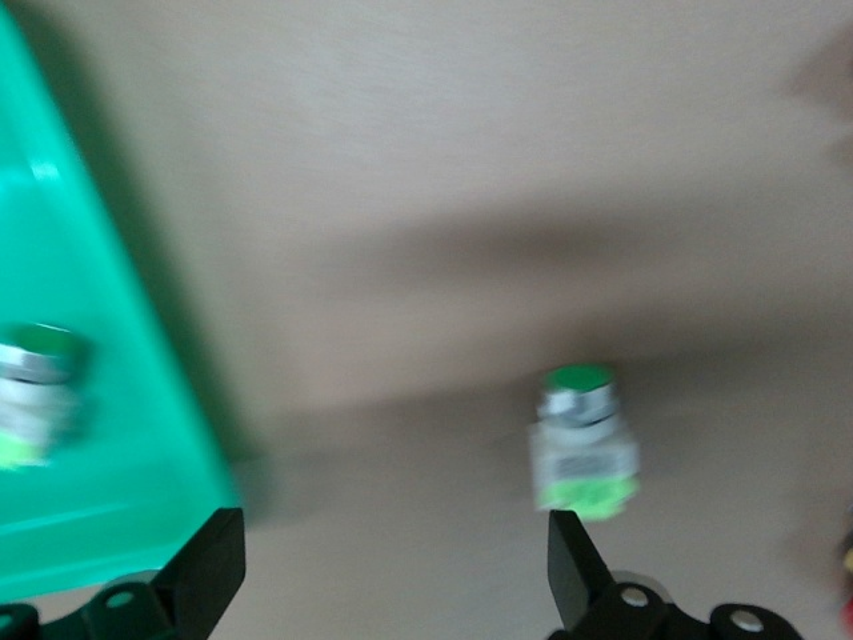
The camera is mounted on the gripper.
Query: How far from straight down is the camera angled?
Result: 19 deg
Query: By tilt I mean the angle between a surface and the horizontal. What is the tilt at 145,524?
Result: 70 deg
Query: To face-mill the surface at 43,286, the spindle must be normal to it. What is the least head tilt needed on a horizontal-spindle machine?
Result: 89 deg
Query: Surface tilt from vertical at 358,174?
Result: 90 deg
